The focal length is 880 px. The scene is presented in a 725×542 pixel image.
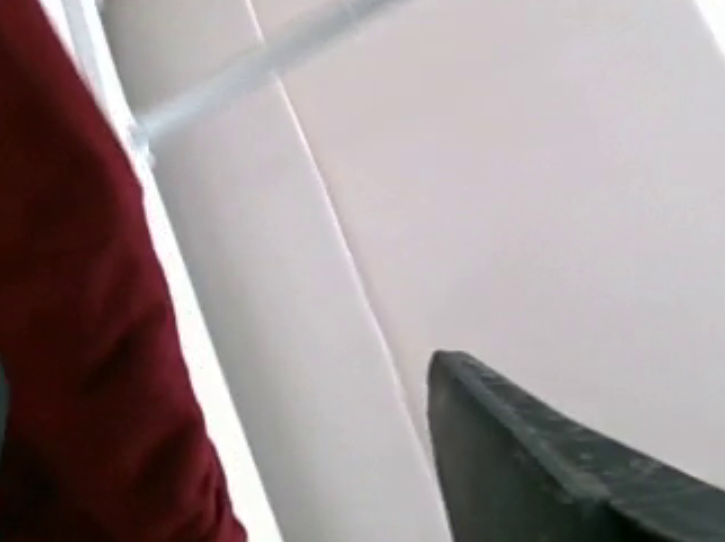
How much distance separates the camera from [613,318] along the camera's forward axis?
809 mm

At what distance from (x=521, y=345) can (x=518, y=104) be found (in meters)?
0.22

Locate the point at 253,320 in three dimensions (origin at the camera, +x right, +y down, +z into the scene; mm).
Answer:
(-113, 51, 894)

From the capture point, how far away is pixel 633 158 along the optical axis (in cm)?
81.4

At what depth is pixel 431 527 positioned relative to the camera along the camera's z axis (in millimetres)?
838

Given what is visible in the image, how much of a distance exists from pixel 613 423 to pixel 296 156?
0.39 metres

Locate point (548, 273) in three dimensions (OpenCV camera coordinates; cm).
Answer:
(16.5, 0.2, 82.7)

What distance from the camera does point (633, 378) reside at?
2.632ft

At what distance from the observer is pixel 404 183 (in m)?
0.87

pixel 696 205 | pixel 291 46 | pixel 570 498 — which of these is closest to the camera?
pixel 570 498

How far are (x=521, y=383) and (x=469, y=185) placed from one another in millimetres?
189

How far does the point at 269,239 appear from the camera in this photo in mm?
896

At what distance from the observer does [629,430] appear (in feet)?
2.62

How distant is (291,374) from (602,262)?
310 mm

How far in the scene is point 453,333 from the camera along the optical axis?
844 millimetres

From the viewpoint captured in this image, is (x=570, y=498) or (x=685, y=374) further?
(x=685, y=374)

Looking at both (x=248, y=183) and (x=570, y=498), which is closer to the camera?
(x=570, y=498)

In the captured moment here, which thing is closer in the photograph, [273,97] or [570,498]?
[570,498]

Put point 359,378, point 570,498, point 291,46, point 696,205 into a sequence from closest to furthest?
point 570,498, point 291,46, point 696,205, point 359,378

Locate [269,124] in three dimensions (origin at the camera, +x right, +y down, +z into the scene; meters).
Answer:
(-0.097, -0.151, 0.904)

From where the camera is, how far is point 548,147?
83.4cm

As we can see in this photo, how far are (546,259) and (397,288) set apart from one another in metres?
0.14

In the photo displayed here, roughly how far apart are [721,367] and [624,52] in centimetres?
28.7
